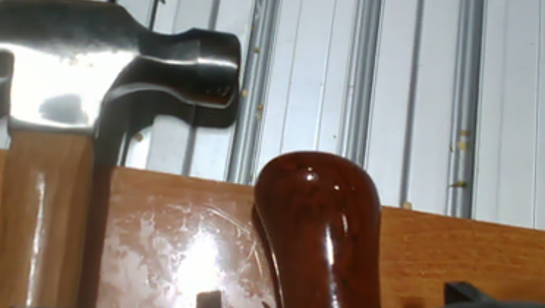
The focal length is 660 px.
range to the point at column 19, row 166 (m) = 0.210
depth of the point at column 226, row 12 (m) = 0.294
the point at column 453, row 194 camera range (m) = 0.281
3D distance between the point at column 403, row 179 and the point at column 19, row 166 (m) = 0.154
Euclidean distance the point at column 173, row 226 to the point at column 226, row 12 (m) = 0.099
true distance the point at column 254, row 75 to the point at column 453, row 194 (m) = 0.097
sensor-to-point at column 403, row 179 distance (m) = 0.281
